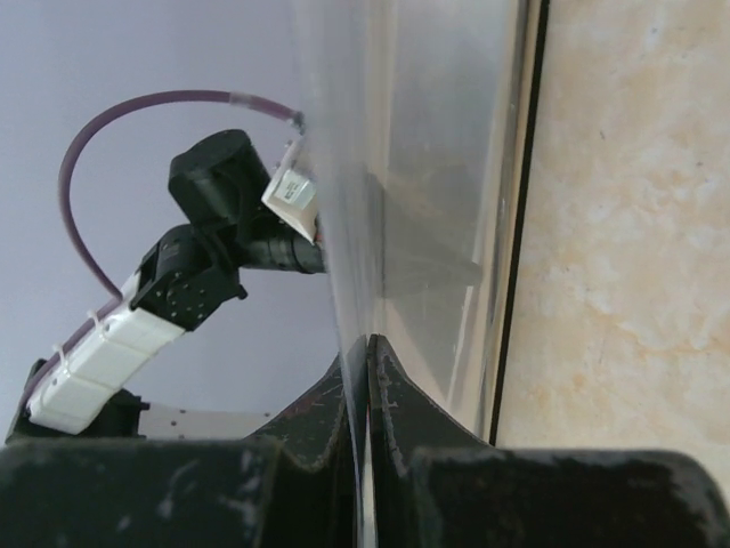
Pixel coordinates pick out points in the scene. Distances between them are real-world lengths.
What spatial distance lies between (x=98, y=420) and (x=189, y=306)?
0.206m

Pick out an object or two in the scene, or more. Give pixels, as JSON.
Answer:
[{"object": "clear sheet", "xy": [423, 150]}]

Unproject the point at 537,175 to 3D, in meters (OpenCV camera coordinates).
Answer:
(0.120, -0.068, 0.338)

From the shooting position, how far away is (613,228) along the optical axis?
27.1 cm

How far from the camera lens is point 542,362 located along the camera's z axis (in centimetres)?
34.8

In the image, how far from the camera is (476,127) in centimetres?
36.3

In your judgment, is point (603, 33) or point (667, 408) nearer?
point (667, 408)

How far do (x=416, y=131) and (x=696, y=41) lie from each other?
19.3 centimetres

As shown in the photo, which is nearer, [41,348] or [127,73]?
[127,73]

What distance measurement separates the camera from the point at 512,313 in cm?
38.3

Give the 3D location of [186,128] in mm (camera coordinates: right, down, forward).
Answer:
(-287, -234, 804)

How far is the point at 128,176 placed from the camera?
2.631 ft

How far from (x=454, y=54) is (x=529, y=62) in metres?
0.053

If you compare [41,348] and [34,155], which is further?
[41,348]

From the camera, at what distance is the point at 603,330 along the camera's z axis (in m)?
0.284

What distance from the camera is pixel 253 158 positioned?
1.234 ft

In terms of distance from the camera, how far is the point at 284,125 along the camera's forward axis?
0.838 m

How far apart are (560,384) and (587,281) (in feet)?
0.257
